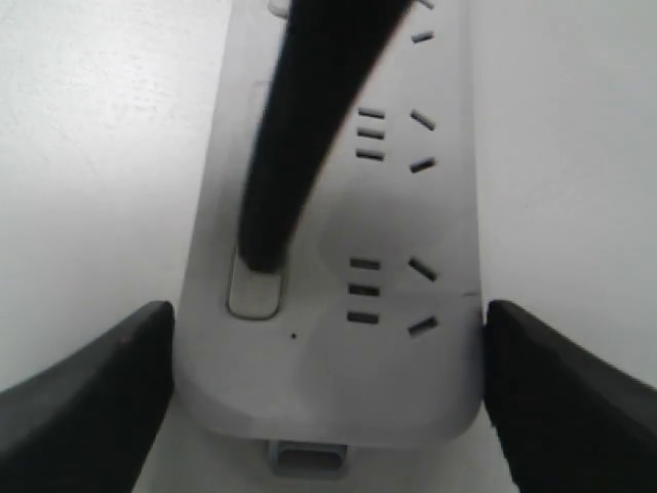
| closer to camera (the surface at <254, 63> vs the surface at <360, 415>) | the surface at <360, 415> |
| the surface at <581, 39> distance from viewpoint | 8 inches |
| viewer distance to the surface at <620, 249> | 7 inches |
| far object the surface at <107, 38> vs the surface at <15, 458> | the surface at <107, 38> |
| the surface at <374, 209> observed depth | 5 inches |
